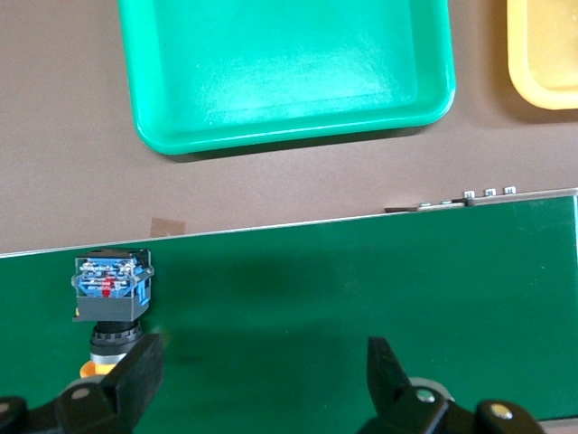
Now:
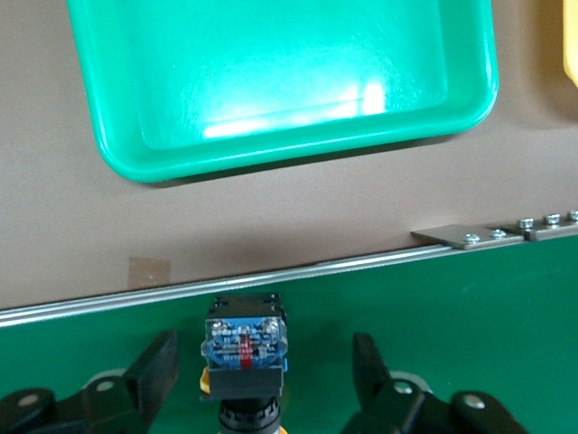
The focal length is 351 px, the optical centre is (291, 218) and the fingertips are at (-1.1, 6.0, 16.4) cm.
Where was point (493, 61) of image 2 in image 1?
[451, 70]
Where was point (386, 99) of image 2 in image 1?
[366, 98]
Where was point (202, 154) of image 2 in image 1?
[216, 134]
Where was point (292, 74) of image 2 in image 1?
[291, 75]
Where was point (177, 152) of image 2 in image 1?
[196, 133]
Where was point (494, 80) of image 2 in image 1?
[452, 84]
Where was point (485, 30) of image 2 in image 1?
[445, 46]
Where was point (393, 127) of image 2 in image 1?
[370, 119]
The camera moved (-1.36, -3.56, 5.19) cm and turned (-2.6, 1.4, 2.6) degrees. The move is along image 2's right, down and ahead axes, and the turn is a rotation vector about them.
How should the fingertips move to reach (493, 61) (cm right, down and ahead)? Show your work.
Same point in image 1: (451, 70)
Lens distortion: small
Corrected for the turn = (451, 70) rotated by (2.6, -1.4, -2.6) degrees = (437, 46)
Disparity in x = 437 − 493 = -56 px
Pixels from centre = 437 − 291 = 146 px
Depth = (focal length × move right − pixels from centre × move ahead) / disparity = (351 × (-1.36) − 146 × 5.19) / (-56) = (-477.36 − 757.74) / (-56) = -1235.1 / (-56) = 22.1 cm
Right of the camera ≈ 12.9 cm
Down from the camera ≈ -10.0 cm
From the fingertips = (right, down, depth) − fingertips = (12.9, -10.0, 22.1) − (-1.1, 6.0, 16.4) = (14.0, -16.0, 5.7) cm
Between the fingers? no
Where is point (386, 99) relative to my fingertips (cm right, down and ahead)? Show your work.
Same point in image 1: (366, 98)
Lens distortion: small
Corrected for the turn = (366, 98) rotated by (2.6, -1.4, -2.6) degrees = (352, 77)
Disparity in x = 352 − 386 = -34 px
Pixels from centre = 352 − 291 = 61 px
Depth = (focal length × move right − pixels from centre × move ahead) / disparity = (351 × (-1.36) − 61 × 5.19) / (-34) = (-477.36 − 316.59) / (-34) = -793.95 / (-34) = 23.4 cm
Right of the camera = (x − centre x) × depth / focal length = (386 − 291) × 23.4 / 351 = 6.3 cm
Down from the camera = (y − centre y) × depth / focal length = (99 − 218) × 23.4 / 351 = -7.9 cm
From the fingertips = (right, down, depth) − fingertips = (6.3, -7.9, 23.4) − (-1.1, 6.0, 16.4) = (7.4, -13.9, 7.0) cm
Between the fingers? no
